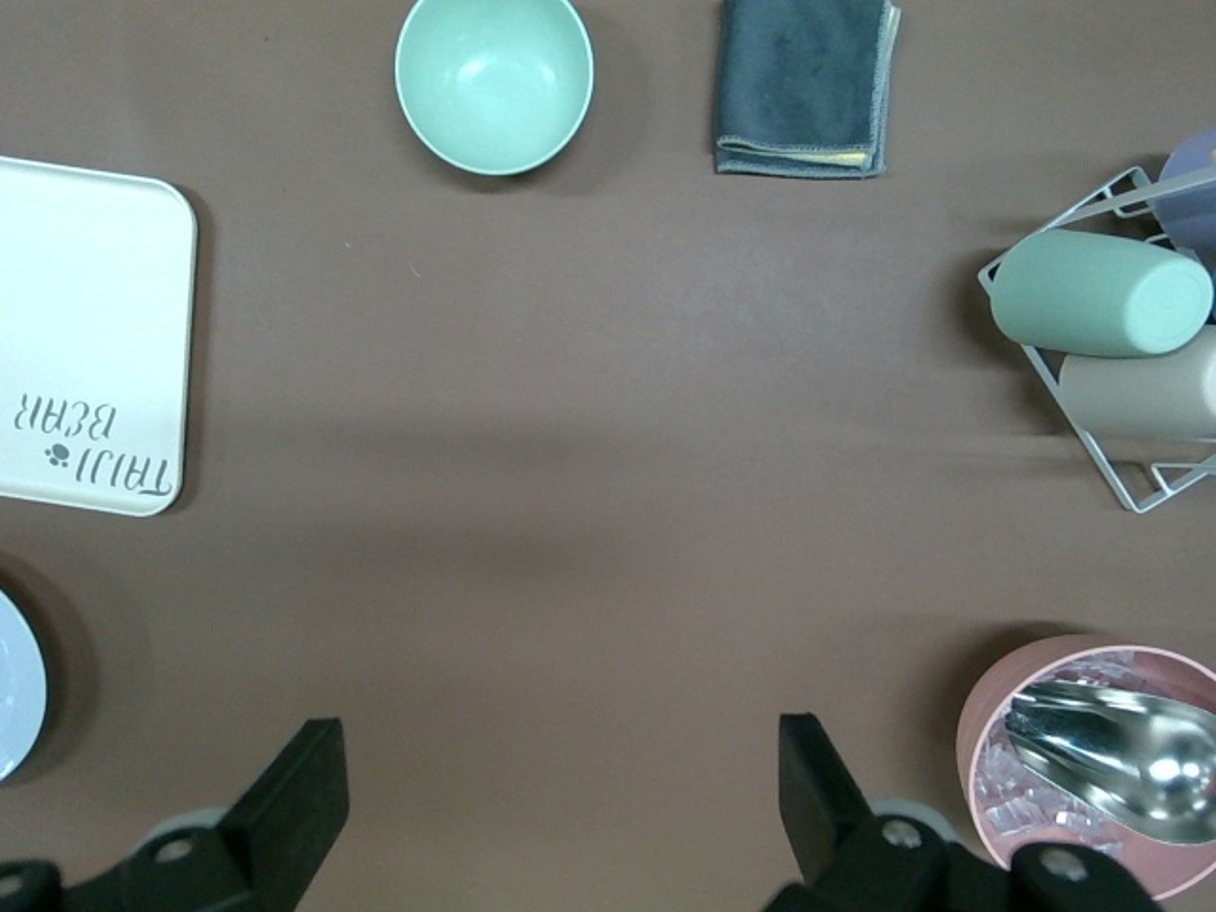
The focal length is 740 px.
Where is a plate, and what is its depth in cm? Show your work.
Location: (95, 242)
Edges: (97, 171), (97, 508)
Size in the image = 508 - 171 = 337 px
True size: about 26.6 cm
Distance from the camera = focal length * true size / size in the image = 740 * 26.6 / 337 = 58.4 cm
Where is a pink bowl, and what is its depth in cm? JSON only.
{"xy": [1167, 869], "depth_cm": 53.3}
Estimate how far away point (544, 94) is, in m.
0.537
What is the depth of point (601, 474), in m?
0.582
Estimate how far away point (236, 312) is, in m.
0.577
